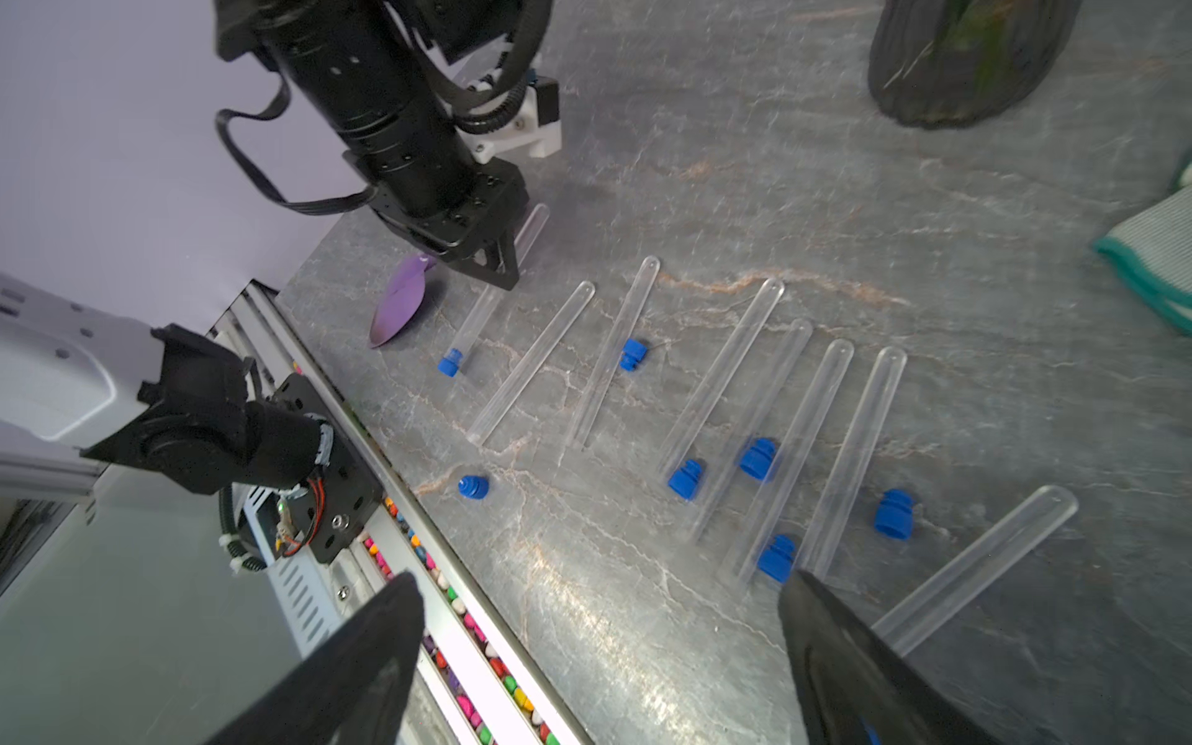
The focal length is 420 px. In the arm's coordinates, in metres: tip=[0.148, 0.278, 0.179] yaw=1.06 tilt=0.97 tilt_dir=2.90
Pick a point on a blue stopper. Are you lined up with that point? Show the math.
Blue stopper: pixel (891, 523)
Where the gripper would land if lowered straight down: (710, 590)
Error right in the image ≈ 0.094 m
Error up in the image ≈ 0.029 m
Image right, in the arm's axes = (cos(yaw), sin(yaw)) = (cos(1.06), sin(1.06)) = (0.489, 0.872)
Image up, in the arm's axes = (-sin(yaw), cos(yaw)) = (-0.872, 0.489)
Move = error right * image right + error up * image up = 0.094 * (0.489, 0.872) + 0.029 * (-0.872, 0.489) = (0.021, 0.096) m
Target = tip + move = (0.148, 0.278) + (0.021, 0.096) = (0.169, 0.374) m
Distance to move = sqrt(0.021^2 + 0.096^2) = 0.098 m
Lined up (within 0.02 m)? 0.098 >= 0.02, so no
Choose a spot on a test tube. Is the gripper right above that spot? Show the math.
Test tube: pixel (515, 383)
Where the gripper would land if lowered straight down: (710, 590)
Error right in the image ≈ -0.139 m
Error up in the image ≈ 0.138 m
Image right, in the arm's axes = (cos(yaw), sin(yaw)) = (cos(1.06), sin(1.06)) = (0.489, 0.872)
Image up, in the arm's axes = (-sin(yaw), cos(yaw)) = (-0.872, 0.489)
Move = error right * image right + error up * image up = -0.139 * (0.489, 0.872) + 0.138 * (-0.872, 0.489) = (-0.188, -0.054) m
Target = tip + move = (0.148, 0.278) + (-0.188, -0.054) = (-0.040, 0.224) m
Distance to move = sqrt((-0.188)^2 + (-0.054)^2) = 0.196 m
Lined up (within 0.02 m)? 0.196 >= 0.02, so no
